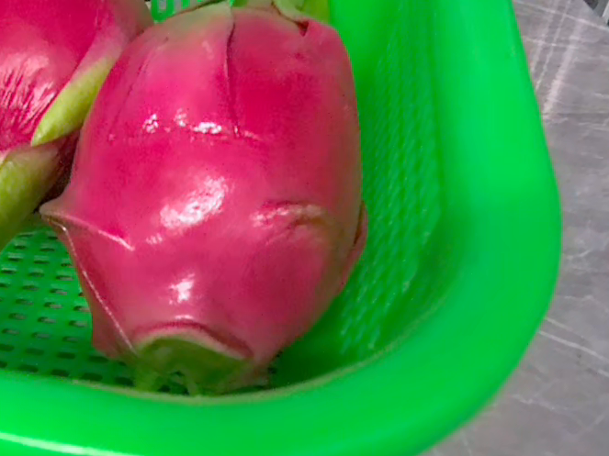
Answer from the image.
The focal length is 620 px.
Prompt: Estimate the real-world distance between the point at 265,188 and the point at 97,118.
Response: 0.051m

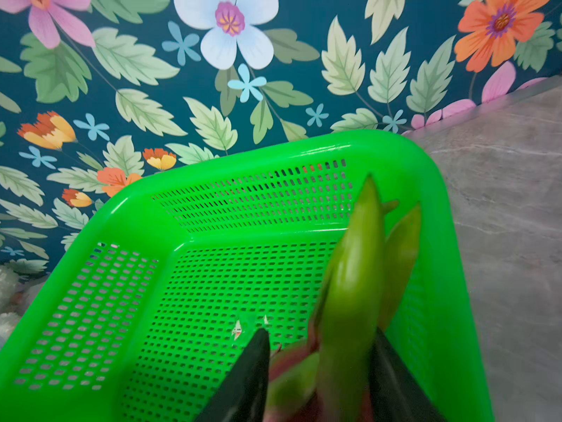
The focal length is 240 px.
Prompt: Estimate the real-world distance between the point at 118,376 and the point at 353,107.
Response: 0.383m

